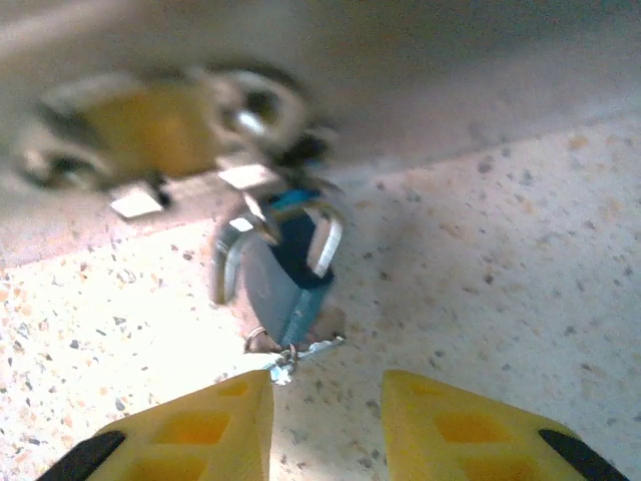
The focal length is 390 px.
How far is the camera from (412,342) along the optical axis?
0.10 m

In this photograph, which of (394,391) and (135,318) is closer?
(394,391)

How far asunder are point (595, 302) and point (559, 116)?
44 mm

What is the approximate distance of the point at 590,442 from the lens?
0.09 meters

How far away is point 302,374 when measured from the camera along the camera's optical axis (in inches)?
4.18

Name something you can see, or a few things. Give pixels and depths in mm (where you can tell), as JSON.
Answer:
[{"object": "tiny bluish-silver metal padlock", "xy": [278, 276]}, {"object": "blurred brass-coloured latch", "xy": [150, 130]}, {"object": "tiny thin metal key", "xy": [321, 346], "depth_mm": 105}]

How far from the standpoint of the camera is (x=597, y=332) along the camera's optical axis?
0.09 metres

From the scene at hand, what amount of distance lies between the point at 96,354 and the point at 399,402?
0.308ft

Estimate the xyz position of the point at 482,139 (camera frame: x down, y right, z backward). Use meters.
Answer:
(-0.025, 0.038, -0.093)

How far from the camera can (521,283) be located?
0.10 m

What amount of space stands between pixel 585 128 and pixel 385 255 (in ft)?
0.18

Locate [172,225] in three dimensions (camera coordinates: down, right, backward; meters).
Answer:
(-0.005, -0.043, -0.112)

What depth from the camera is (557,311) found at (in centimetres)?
9.4

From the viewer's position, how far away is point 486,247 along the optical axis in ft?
0.32

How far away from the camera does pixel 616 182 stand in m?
0.09

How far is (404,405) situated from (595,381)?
5.4cm

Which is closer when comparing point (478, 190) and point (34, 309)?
point (478, 190)
